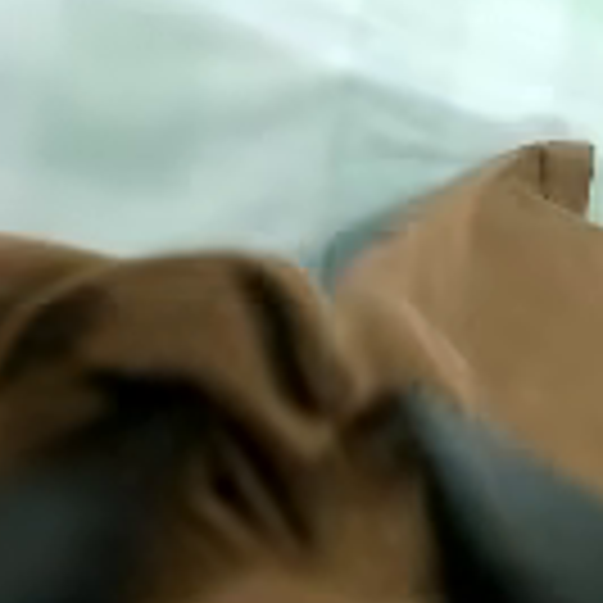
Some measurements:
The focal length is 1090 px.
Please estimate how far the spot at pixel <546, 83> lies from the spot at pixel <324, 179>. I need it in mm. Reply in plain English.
The spot at pixel <324, 179> lies at a distance from the spot at pixel <546, 83> of about 81 millimetres.
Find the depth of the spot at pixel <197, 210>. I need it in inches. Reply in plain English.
The distance between the lens and the spot at pixel <197, 210> is 10.0 inches.
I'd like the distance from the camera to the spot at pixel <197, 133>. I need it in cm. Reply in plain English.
The spot at pixel <197, 133> is at a depth of 25.2 centimetres.
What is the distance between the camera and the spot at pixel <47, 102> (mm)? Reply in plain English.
Measured from the camera, the spot at pixel <47, 102> is 229 millimetres away.
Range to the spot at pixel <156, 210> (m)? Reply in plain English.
The distance from the camera to the spot at pixel <156, 210> is 0.246 metres.
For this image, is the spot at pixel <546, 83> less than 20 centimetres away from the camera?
no
